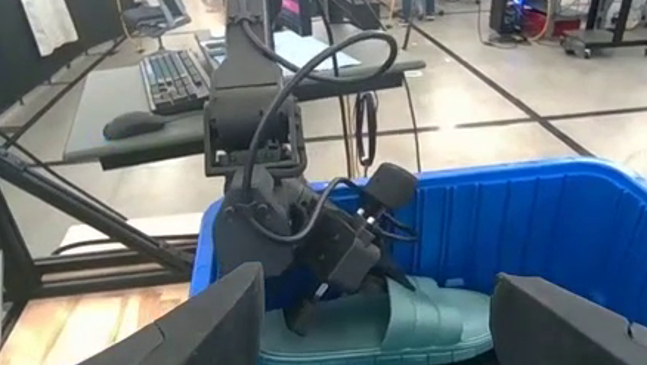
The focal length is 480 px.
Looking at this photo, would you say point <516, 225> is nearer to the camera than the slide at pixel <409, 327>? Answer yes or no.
no
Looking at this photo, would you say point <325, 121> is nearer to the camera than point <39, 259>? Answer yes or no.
no
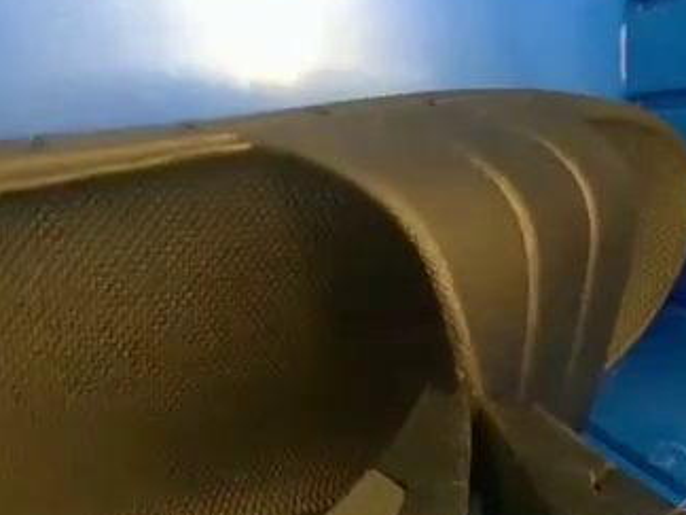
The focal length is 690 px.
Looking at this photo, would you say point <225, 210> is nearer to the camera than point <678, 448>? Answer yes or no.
yes
